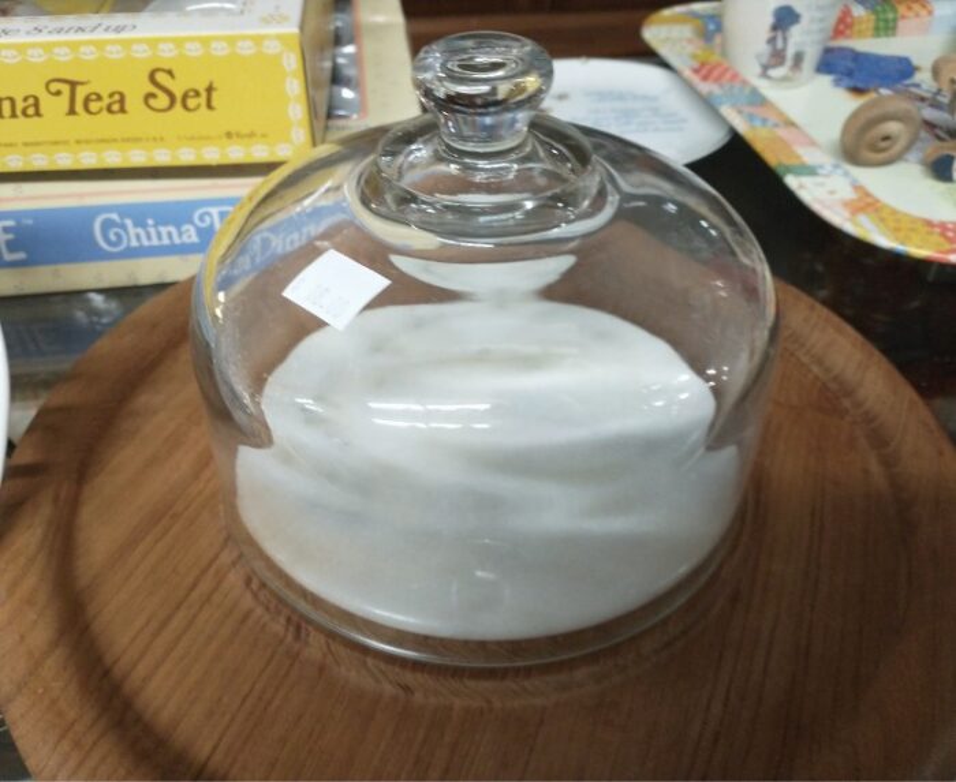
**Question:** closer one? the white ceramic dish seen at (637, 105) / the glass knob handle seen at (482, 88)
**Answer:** The glass knob handle

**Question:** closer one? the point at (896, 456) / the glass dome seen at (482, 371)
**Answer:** The glass dome seen at (482, 371)

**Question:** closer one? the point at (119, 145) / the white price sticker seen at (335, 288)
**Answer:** The white price sticker seen at (335, 288)

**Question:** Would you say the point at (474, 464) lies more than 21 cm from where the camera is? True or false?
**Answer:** True

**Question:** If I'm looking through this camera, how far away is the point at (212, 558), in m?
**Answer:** 0.395 m

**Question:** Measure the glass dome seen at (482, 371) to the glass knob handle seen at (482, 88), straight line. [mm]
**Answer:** 69 mm

